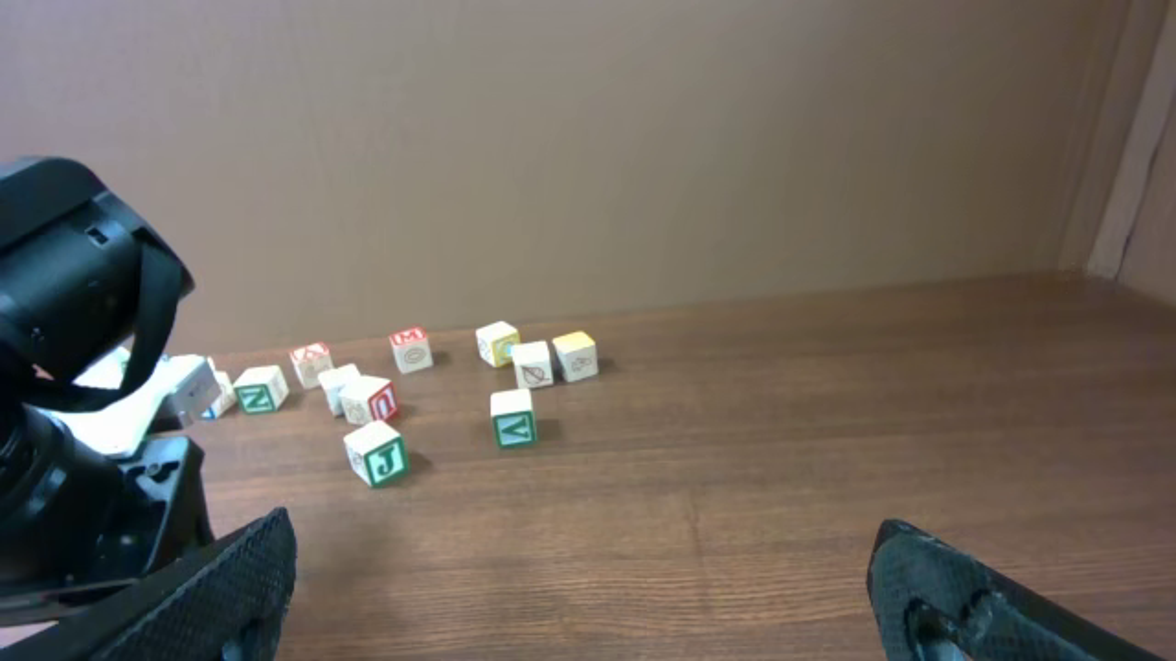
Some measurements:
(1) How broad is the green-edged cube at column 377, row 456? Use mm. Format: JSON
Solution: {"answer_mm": 35}
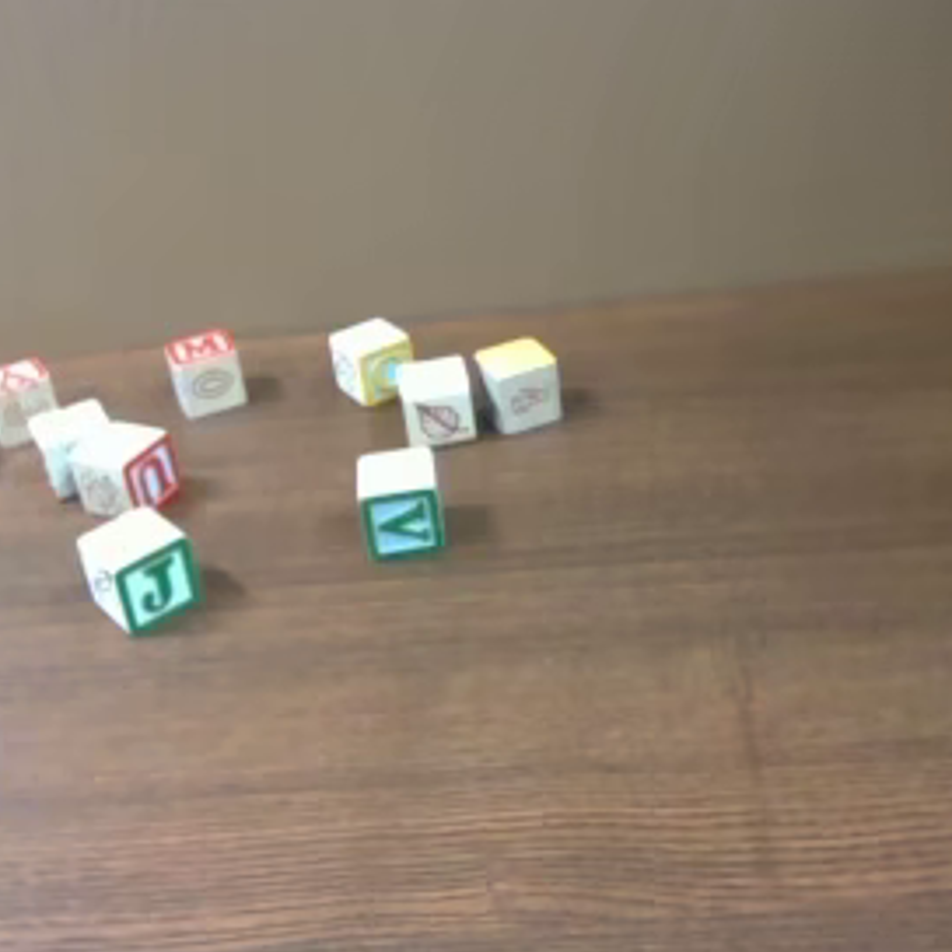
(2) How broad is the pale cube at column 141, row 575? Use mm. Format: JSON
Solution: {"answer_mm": 37}
